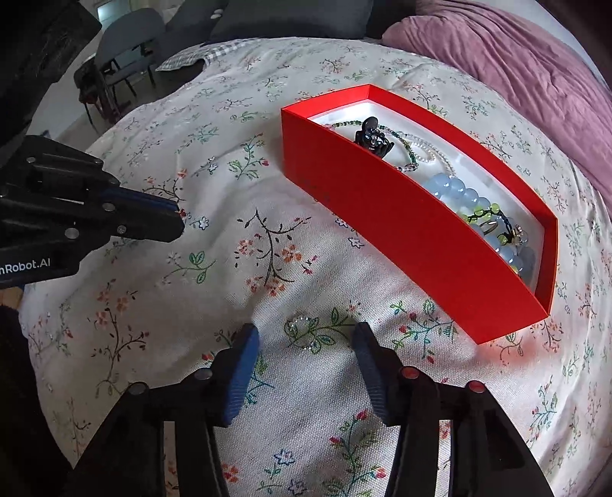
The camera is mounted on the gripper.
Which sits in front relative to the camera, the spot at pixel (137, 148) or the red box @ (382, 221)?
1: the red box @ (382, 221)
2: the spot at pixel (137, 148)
1
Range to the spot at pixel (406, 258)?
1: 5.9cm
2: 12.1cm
2
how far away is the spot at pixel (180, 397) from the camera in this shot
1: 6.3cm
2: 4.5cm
1
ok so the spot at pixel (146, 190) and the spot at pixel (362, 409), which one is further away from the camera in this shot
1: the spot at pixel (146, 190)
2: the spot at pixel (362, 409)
1
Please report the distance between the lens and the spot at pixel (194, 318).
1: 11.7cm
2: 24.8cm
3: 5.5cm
1
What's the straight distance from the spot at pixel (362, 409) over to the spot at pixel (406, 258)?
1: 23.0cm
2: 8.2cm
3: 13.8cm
2
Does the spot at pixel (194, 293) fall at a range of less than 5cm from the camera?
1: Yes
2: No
2
